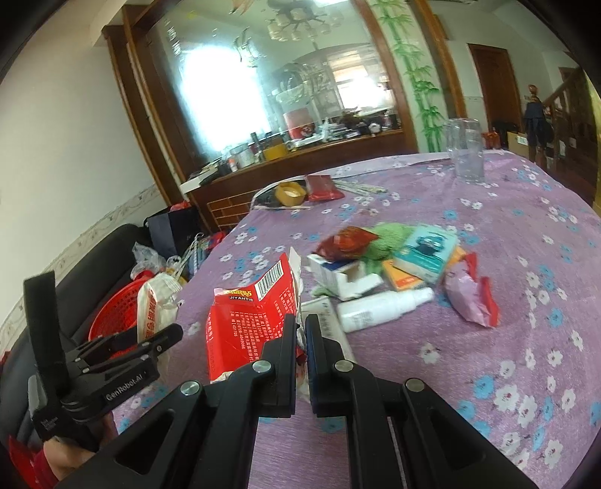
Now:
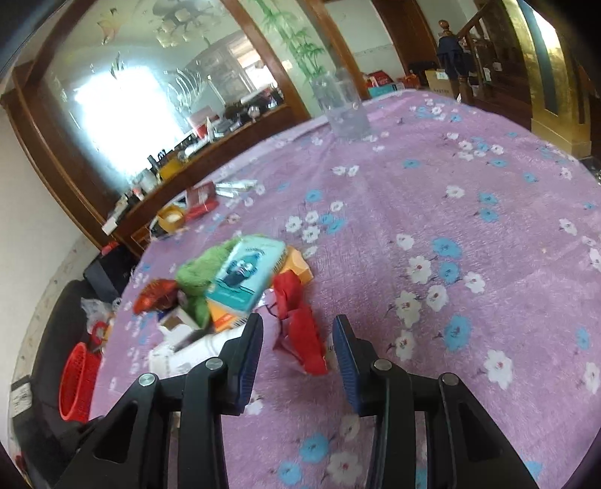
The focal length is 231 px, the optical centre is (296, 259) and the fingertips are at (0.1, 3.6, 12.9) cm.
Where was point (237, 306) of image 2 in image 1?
[432, 269]
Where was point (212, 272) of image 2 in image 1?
[396, 240]
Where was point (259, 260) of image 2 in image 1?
[444, 242]
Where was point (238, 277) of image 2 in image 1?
[429, 249]
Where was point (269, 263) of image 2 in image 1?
[451, 246]
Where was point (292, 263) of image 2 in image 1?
[458, 253]
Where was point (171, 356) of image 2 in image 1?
[338, 304]
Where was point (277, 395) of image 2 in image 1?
[452, 346]
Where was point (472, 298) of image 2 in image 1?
[561, 301]
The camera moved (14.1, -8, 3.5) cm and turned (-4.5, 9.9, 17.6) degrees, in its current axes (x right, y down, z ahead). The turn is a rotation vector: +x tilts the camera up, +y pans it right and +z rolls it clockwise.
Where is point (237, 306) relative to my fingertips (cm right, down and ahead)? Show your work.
In image 1: (432, 269)
Lens distortion: too large to triangulate
Depth ≈ 18.2 cm
Right of the camera ≈ -4.8 cm
Down from the camera ≈ 3.8 cm
From the fingertips = (right, down, depth) − fingertips = (-4.8, 3.8, 18.2) − (0.1, 3.6, 12.9) = (-4.9, 0.2, 5.3) cm
Between the fingers? no
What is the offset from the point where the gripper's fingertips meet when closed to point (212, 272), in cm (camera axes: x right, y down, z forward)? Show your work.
In image 1: (396, 240)
Lens distortion: too large to triangulate
Depth ≈ 22.4 cm
Right of the camera ≈ -8.6 cm
Down from the camera ≈ 1.2 cm
From the fingertips = (right, down, depth) − fingertips = (-8.6, 1.2, 22.4) − (0.1, 3.6, 12.9) = (-8.7, -2.4, 9.5) cm
Between the fingers? no
